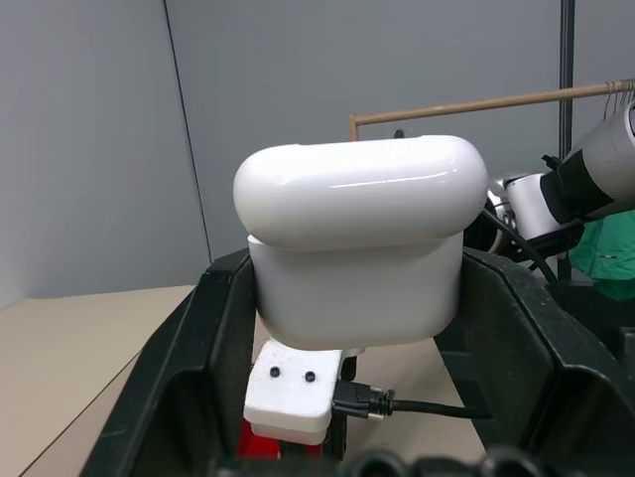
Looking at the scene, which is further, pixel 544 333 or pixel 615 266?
pixel 615 266

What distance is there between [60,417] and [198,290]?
442 millimetres

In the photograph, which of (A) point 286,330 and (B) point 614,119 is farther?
(B) point 614,119

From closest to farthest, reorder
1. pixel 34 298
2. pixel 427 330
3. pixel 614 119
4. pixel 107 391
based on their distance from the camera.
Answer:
1. pixel 427 330
2. pixel 614 119
3. pixel 107 391
4. pixel 34 298

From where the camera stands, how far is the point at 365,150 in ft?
0.25

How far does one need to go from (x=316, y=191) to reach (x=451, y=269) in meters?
0.04

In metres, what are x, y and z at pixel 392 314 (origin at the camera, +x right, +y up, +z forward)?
(0.017, -0.017, 0.090)

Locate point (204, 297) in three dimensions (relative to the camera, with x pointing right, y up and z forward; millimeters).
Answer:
(-22, -11, 73)

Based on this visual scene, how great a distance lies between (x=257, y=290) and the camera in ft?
0.30

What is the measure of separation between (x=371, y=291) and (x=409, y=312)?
0.034 ft

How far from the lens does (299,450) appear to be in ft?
0.71

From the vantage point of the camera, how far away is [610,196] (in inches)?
10.73

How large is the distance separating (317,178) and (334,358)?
0.15 meters

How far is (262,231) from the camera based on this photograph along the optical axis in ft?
0.25

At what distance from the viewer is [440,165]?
0.242 feet

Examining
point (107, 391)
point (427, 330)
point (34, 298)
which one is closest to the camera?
point (427, 330)

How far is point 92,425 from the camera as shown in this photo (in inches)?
14.94

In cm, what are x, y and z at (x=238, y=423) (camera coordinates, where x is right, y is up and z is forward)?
(-1.5, -3.4, 7.2)

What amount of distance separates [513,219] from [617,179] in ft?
0.24

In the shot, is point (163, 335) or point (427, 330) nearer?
point (163, 335)

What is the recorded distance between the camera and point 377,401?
0.666 ft

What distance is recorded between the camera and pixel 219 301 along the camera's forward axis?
0.07m
